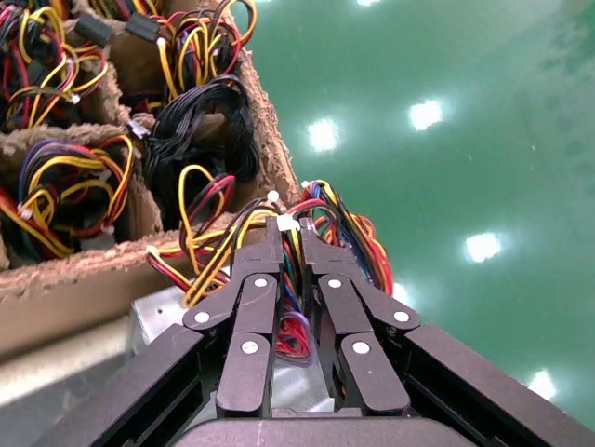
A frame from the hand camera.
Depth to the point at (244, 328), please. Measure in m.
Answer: 0.094 metres
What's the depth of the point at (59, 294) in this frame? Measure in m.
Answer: 0.230 metres
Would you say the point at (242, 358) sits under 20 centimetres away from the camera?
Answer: yes
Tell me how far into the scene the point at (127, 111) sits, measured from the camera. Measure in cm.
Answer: 28.3 centimetres
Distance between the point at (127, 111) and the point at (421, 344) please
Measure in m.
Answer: 0.265 metres
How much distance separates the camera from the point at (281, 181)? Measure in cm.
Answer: 32.5 centimetres
